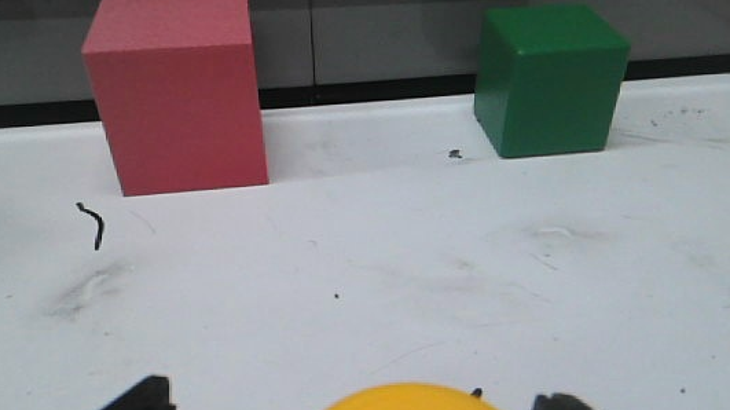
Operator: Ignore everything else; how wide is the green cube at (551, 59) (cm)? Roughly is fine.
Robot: 6 cm.
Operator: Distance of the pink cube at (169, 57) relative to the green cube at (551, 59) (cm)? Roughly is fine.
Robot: 15 cm.
